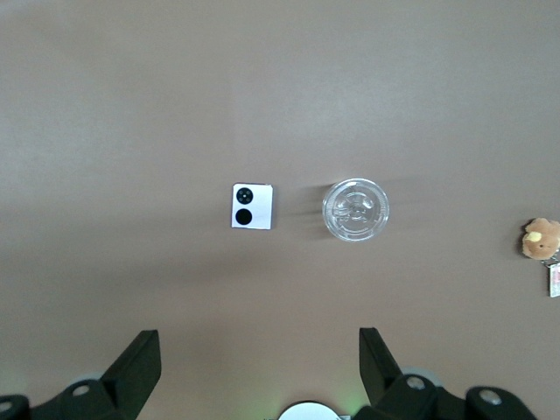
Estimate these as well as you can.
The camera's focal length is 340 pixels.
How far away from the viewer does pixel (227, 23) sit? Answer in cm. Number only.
59.9
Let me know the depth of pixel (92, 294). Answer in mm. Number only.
699
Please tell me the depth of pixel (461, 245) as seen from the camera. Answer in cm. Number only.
66.2
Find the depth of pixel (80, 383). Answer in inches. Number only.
4.2
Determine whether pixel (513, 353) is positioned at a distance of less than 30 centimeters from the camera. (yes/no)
No.
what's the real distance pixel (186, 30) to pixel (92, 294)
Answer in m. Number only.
0.555
